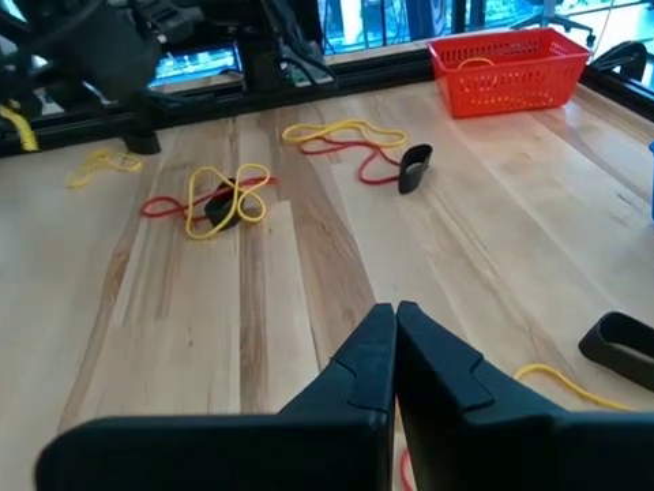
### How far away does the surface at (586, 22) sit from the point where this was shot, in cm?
The range from the camera to the surface at (586, 22) is 305.6 centimeters.

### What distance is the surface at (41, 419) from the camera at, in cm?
From where the picture was taken, the surface at (41, 419) is about 25.1 centimeters away.

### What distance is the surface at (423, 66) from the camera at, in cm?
Along the camera's viewing axis, the surface at (423, 66) is 57.4 centimeters out.

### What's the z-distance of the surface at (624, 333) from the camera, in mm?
Seen from the camera, the surface at (624, 333) lies at a depth of 219 millimeters.

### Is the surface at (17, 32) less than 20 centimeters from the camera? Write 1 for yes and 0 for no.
0

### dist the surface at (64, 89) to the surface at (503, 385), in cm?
The surface at (64, 89) and the surface at (503, 385) sit about 41.4 centimeters from each other.

